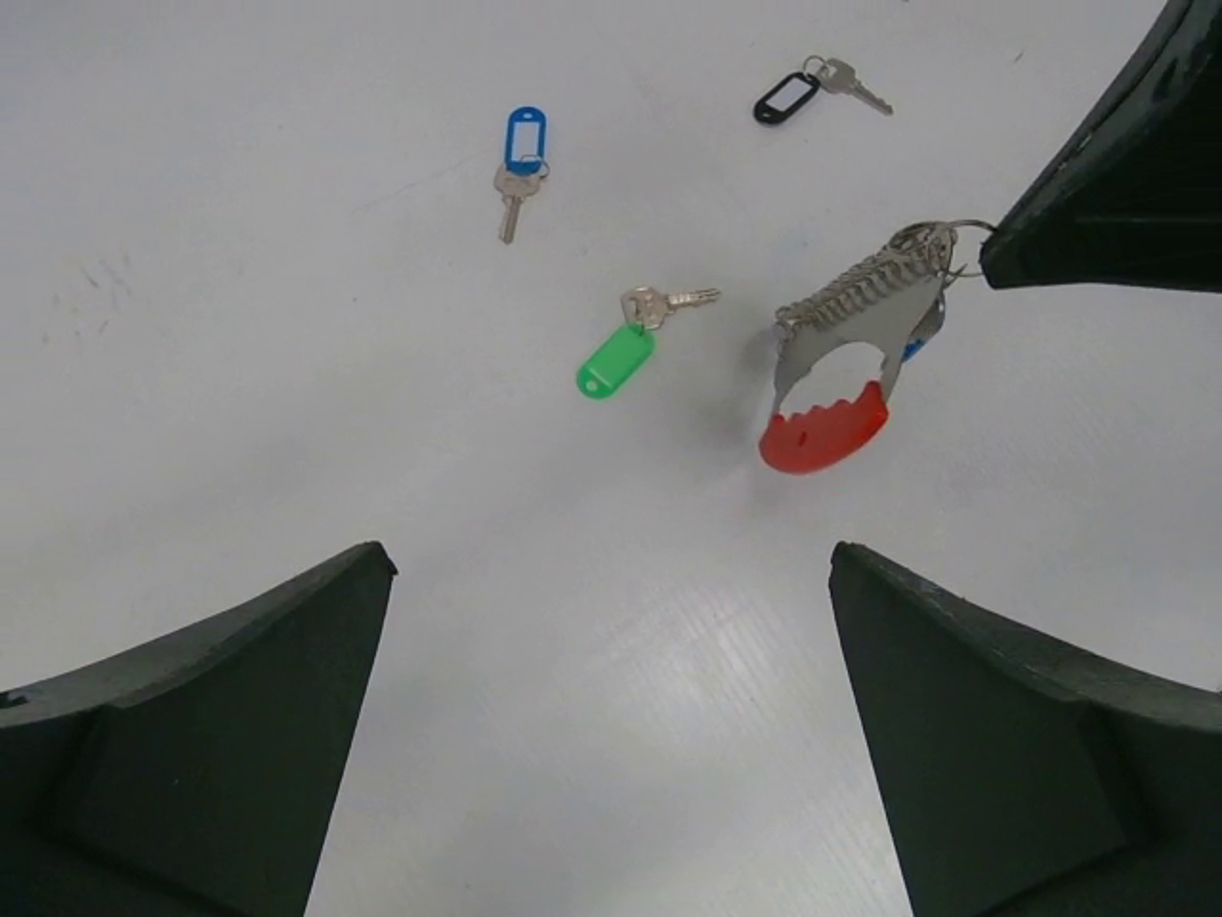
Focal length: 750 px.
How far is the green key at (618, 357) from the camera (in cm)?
40.0
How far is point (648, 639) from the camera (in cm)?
35.0
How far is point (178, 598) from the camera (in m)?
0.347
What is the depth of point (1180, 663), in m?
0.356
